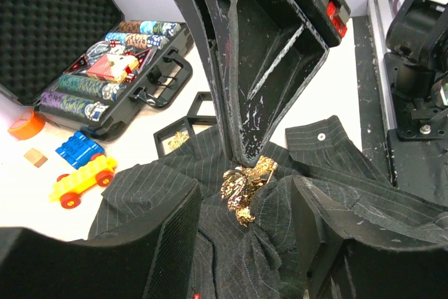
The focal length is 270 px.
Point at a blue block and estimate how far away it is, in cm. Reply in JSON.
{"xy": [76, 149], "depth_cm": 47.8}
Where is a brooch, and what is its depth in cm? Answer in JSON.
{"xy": [245, 180], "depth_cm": 14.7}
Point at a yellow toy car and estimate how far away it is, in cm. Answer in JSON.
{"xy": [95, 174], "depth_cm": 44.8}
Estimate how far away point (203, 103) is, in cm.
53.0
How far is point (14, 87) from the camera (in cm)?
53.2
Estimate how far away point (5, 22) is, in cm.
50.8
